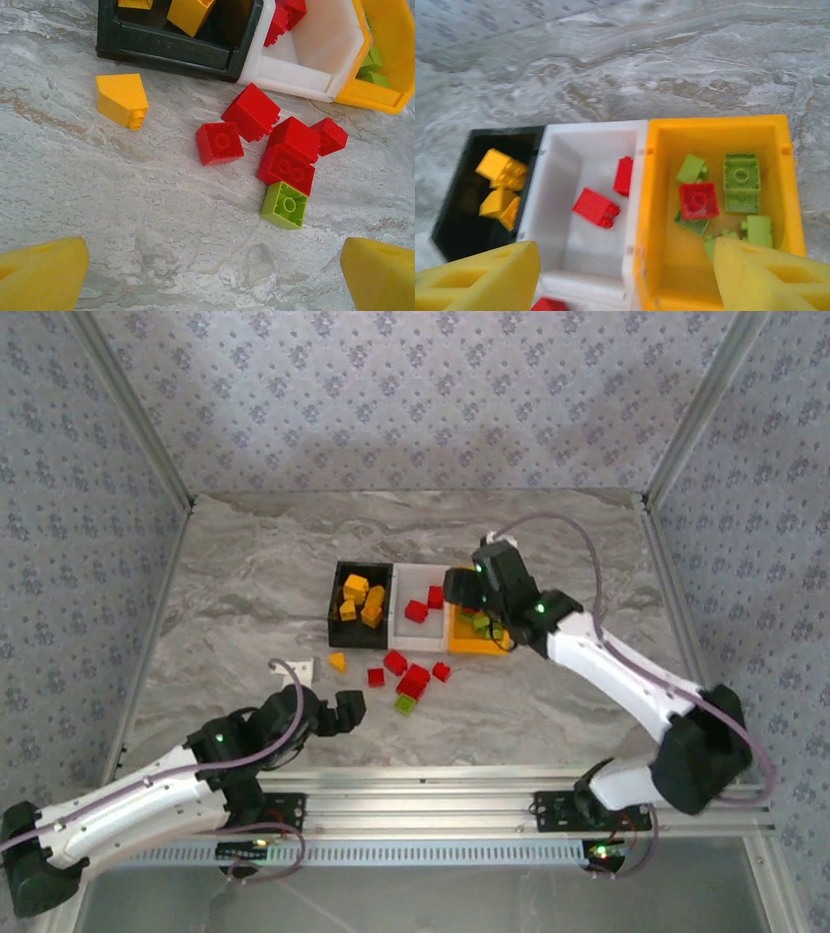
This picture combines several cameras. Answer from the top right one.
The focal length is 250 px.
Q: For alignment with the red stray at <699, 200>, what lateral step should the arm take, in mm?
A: 71 right
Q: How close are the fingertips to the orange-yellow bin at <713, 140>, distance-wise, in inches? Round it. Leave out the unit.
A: 7
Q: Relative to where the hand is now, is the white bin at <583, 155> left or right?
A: left
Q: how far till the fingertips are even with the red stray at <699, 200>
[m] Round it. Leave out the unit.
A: 0.13
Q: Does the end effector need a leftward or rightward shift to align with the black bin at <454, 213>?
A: left
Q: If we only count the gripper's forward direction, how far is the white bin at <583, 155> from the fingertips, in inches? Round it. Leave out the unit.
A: 9
